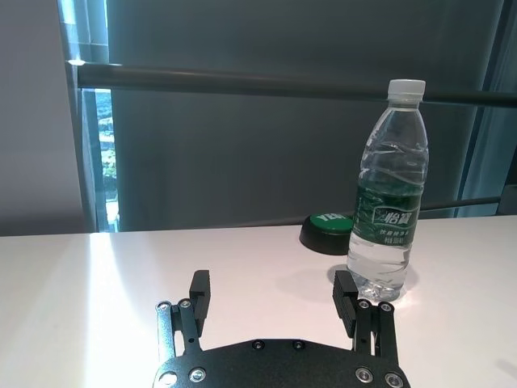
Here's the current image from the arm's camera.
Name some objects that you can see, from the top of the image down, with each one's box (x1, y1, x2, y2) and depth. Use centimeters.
1. clear plastic water bottle: [347, 79, 428, 302]; 28.9 cm
2. green and black button: [300, 213, 353, 255]; 43.2 cm

